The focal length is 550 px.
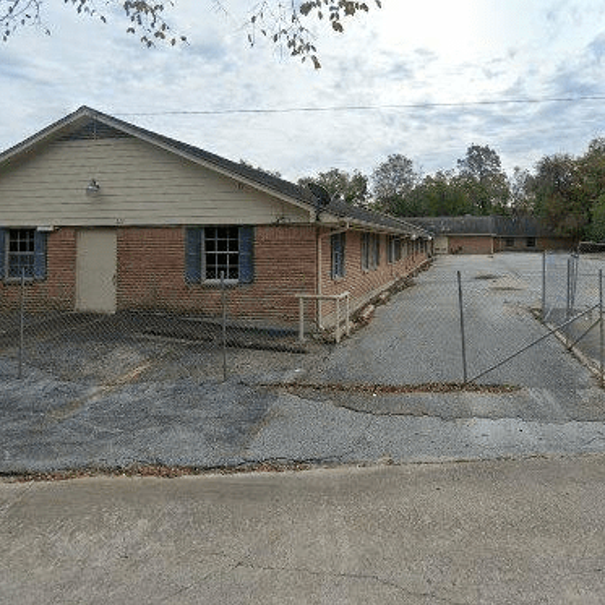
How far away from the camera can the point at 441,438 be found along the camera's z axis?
19.3 ft

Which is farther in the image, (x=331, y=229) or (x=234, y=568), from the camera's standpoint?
(x=331, y=229)

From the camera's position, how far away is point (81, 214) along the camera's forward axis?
12989mm

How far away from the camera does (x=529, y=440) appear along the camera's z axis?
5704 mm

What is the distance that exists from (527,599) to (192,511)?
100 inches

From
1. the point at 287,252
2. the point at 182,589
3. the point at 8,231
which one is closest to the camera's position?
the point at 182,589

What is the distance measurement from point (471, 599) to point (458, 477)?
1724 mm

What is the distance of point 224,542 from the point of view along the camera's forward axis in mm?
4139

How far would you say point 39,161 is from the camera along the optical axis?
13.2 meters

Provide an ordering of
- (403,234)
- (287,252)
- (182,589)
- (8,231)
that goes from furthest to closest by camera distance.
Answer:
(403,234), (8,231), (287,252), (182,589)

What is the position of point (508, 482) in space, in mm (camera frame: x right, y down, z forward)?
(1782, 1527, 4823)

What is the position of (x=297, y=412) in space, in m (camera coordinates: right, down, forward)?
(-0.04, 1.30, 6.93)

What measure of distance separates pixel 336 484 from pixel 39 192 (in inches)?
442

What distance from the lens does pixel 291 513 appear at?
4524mm

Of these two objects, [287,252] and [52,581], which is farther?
[287,252]

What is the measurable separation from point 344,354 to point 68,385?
4.44 meters

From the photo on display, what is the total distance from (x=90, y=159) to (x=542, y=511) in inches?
467

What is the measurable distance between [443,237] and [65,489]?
61.0 metres

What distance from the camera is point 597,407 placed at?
6531 millimetres

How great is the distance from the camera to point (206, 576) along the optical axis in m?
3.72

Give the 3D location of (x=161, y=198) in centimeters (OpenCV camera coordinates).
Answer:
(-310, -235, 1239)

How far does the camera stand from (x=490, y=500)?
4525 millimetres

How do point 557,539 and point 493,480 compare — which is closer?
point 557,539
